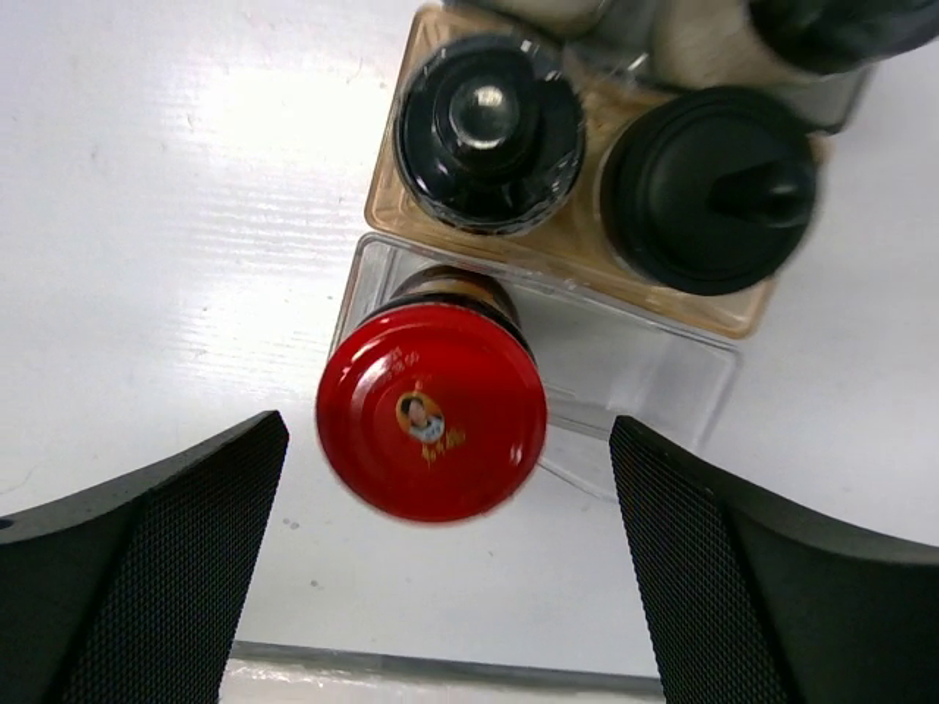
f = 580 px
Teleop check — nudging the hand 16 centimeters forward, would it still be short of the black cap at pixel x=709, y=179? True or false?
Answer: false
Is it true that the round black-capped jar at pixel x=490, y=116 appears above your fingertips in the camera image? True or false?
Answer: true
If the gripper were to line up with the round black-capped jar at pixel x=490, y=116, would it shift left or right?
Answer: right
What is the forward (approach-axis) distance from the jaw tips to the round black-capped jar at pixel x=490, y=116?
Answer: 6.1 centimeters
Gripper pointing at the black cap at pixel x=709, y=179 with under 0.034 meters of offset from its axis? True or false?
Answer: false
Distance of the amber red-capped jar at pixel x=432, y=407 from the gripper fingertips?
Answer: 0.6 centimeters
